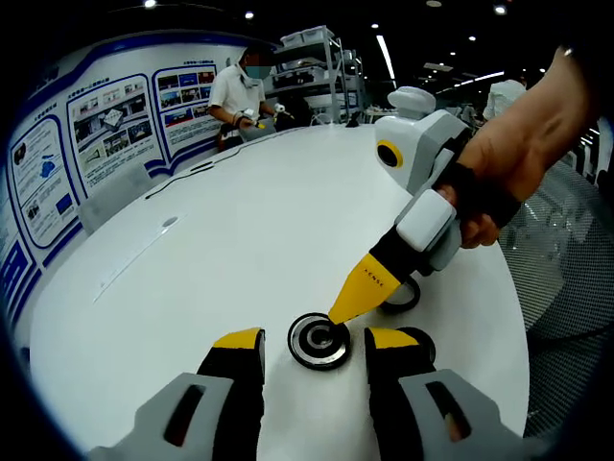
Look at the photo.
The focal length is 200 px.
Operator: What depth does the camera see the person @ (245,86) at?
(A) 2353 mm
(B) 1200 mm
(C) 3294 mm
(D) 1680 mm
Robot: B
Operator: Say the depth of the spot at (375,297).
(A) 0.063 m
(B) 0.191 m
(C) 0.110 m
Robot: C
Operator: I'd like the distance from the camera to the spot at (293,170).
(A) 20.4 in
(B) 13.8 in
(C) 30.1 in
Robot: A
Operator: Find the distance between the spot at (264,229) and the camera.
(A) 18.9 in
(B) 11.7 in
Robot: B
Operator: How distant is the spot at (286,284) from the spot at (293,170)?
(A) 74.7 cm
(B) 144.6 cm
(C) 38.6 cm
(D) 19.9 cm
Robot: C
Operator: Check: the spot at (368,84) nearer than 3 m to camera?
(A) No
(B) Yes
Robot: A
